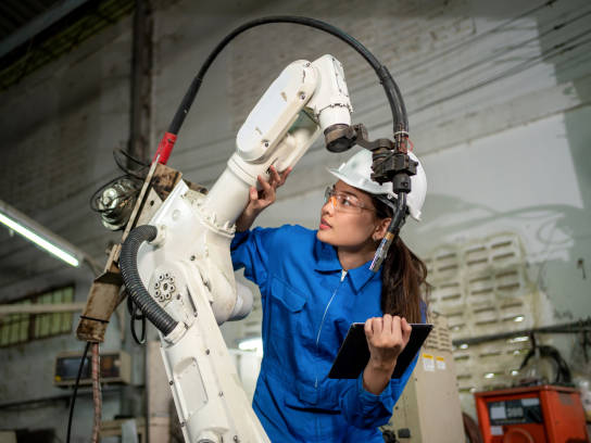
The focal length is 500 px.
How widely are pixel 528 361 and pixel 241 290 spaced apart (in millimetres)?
2229

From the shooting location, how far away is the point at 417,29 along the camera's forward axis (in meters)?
4.26

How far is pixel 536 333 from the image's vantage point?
313 cm

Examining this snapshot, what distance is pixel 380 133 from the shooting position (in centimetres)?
417

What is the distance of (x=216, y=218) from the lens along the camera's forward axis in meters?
1.66

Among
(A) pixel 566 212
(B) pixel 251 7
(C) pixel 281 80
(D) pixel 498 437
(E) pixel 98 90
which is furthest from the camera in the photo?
(E) pixel 98 90

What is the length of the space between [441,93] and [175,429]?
348 cm

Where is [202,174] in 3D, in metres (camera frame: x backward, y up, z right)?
(-5.20, 0.49, -0.97)

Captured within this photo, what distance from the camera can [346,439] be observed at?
1570 mm

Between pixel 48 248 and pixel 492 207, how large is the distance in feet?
11.7

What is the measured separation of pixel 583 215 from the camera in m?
3.19

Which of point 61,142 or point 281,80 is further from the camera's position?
point 61,142

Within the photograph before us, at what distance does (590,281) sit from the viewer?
3.07 meters

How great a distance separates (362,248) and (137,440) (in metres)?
3.02

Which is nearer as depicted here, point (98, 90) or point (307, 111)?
point (307, 111)

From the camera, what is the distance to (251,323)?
4.33 metres

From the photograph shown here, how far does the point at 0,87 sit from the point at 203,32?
4029 millimetres

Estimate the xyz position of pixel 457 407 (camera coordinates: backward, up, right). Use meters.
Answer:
(-2.93, -1.08, 0.94)

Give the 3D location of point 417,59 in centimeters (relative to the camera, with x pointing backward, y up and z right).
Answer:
(-418, 135, 101)

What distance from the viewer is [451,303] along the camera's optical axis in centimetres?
348

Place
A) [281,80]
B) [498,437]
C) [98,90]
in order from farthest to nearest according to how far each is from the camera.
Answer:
1. [98,90]
2. [498,437]
3. [281,80]

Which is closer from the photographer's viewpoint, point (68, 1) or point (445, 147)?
point (445, 147)

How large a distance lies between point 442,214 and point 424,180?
204cm
